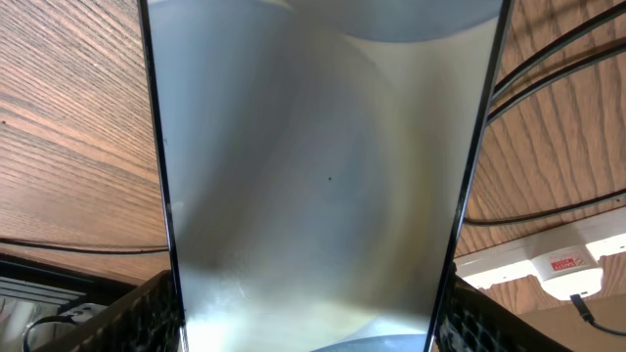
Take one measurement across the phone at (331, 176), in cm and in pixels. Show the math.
True span ≈ 7.4 cm
Edge pixels: (160, 176), (471, 176)
Span in pixels = 471 − 160 = 311 px
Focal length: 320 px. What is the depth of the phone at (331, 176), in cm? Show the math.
Depth = focal length × true span / span in pixels = 320 × 7.4 / 311 = 7.6 cm
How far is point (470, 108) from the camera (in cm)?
7.0
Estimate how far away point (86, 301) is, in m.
0.327
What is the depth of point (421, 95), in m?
0.069
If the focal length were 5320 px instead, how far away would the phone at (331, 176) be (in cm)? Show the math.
Depth = focal length × true span / span in pixels = 5320 × 7.4 / 311 = 126.6 cm
